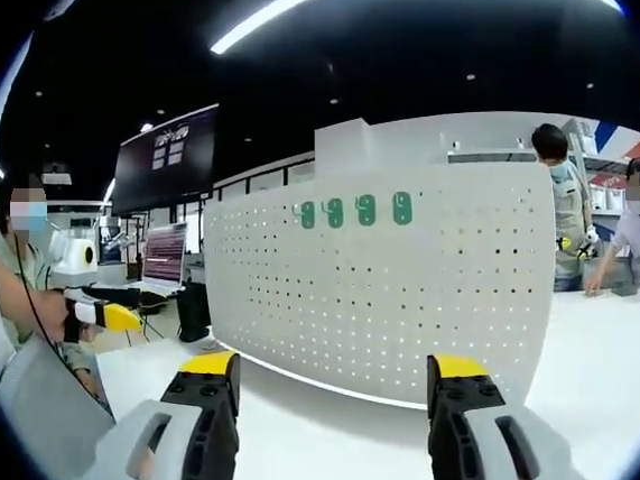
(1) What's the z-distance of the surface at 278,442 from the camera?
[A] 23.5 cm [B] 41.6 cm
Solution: [A] 23.5 cm
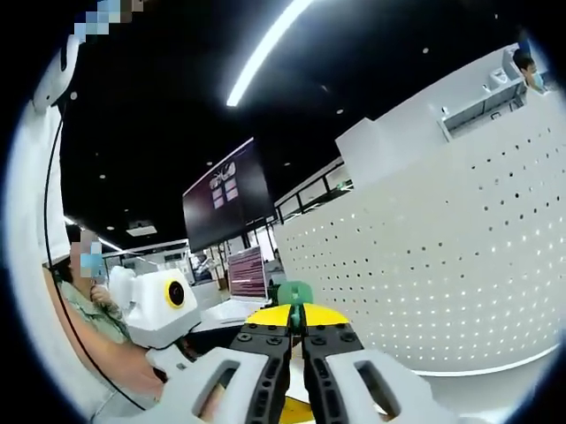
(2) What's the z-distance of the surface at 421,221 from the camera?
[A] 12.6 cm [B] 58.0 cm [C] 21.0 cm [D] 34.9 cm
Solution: [C] 21.0 cm
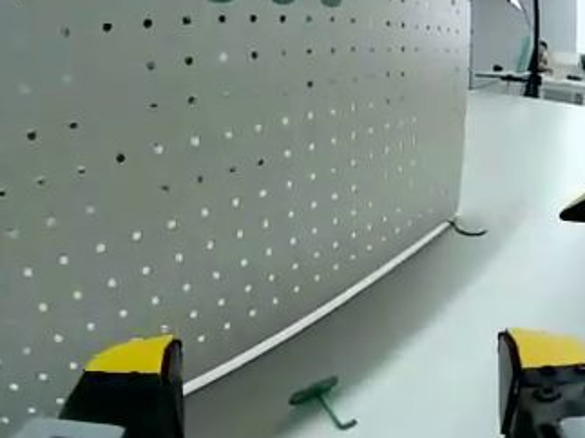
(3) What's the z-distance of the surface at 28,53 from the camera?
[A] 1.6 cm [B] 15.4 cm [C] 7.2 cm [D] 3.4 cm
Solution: [B] 15.4 cm
